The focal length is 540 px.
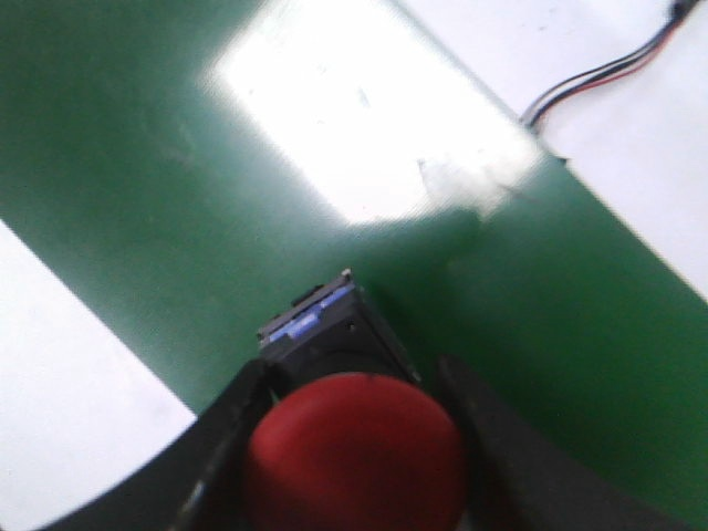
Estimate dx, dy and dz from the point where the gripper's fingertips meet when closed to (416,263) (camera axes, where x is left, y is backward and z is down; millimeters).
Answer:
(-19, -67, -28)

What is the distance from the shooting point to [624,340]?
0.586 feet

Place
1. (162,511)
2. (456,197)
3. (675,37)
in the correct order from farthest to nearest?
1. (675,37)
2. (456,197)
3. (162,511)

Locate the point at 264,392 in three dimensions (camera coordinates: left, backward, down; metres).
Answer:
(0.016, -0.101, 0.026)

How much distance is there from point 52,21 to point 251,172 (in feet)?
0.286

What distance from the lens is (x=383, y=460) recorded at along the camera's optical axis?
0.077m

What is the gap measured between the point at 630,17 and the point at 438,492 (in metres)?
0.241

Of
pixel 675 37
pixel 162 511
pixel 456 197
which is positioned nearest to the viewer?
pixel 162 511

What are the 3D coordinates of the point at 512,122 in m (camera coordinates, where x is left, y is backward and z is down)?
(-0.053, -0.179, -0.043)

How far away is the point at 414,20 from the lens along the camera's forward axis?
0.180 meters

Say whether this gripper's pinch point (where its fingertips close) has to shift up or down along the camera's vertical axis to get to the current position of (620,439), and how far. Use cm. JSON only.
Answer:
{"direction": "down", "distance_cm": 2.9}

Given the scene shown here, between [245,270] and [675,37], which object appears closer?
[245,270]

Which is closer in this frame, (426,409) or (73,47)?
(426,409)

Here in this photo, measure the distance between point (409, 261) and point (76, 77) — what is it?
0.132 meters

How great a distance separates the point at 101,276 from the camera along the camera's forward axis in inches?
7.61

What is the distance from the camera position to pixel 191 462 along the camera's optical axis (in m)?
0.075

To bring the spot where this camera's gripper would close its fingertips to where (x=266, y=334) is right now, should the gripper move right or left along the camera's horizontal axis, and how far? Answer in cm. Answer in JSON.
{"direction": "left", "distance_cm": 2.4}

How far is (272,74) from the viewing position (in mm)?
185

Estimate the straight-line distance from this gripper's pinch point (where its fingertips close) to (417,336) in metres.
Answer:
0.071

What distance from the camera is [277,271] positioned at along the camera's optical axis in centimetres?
18.8

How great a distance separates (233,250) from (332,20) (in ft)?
0.276

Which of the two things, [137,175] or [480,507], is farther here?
[137,175]

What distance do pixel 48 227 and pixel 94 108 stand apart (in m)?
0.045

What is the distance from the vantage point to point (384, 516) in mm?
75

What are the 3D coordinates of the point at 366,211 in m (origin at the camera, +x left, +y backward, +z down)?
(-0.005, -0.185, -0.014)

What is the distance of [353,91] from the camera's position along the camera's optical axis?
183 millimetres

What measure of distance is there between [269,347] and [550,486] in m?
0.068
